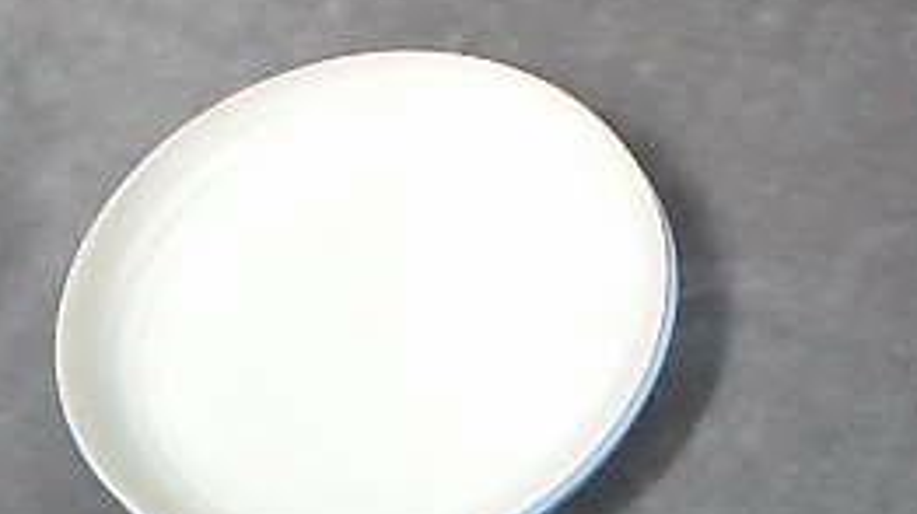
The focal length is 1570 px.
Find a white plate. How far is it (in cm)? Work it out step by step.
Pixel: (362, 305)
Edge pixels: (117, 499), (618, 135)
Size in the image = sqrt((618 - 117)^2 + (499 - 135)^2) = 619 px
Physical size: about 19.9 cm
Depth = focal length * physical size / size in the image = 1570 * 19.9 / 619 = 50.5 cm
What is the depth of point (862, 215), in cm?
49.4
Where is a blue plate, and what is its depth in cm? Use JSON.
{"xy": [607, 442], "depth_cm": 44.9}
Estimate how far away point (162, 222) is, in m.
0.582
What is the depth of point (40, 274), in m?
0.610
